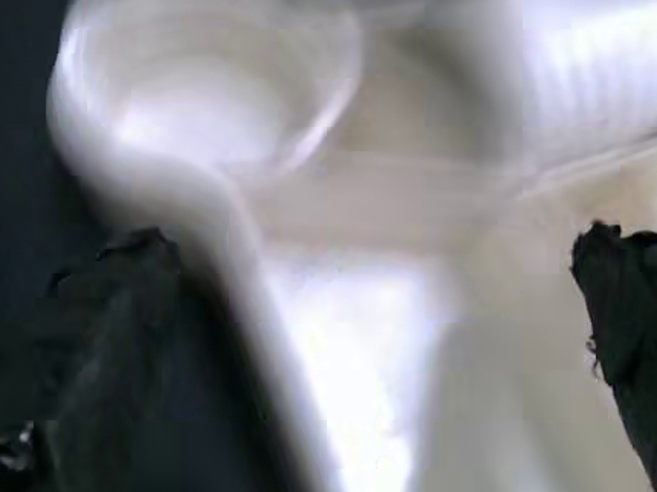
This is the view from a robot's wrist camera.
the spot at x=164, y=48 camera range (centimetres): 14.9
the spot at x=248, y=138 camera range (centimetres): 14.7
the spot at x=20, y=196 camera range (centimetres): 12.9
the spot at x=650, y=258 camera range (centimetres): 8.5
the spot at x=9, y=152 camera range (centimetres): 13.0
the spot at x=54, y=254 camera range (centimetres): 12.7
